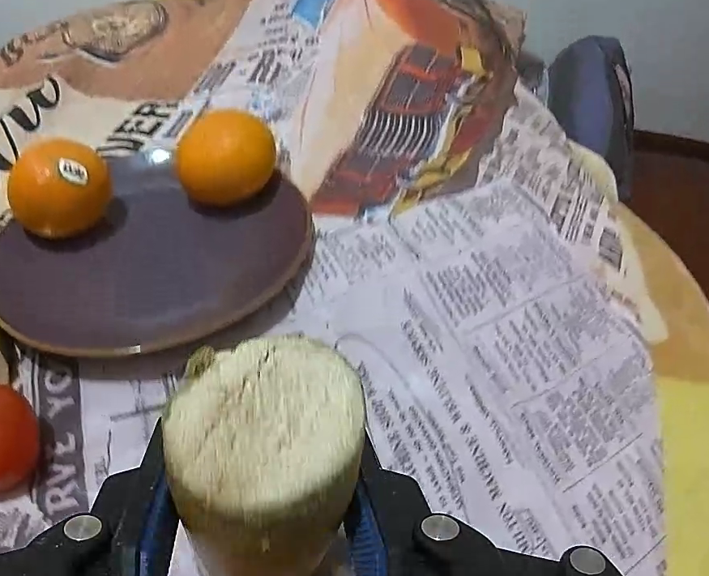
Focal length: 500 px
(1) So how far away from us is the surface at x=324, y=215 in this picture?
Solution: ~30.1 cm
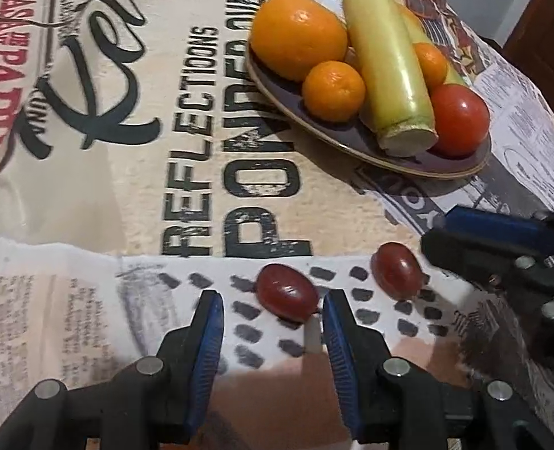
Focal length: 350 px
(2) So how far away from us is the surface at x=103, y=135 in this picture?
Solution: ~17.7 cm
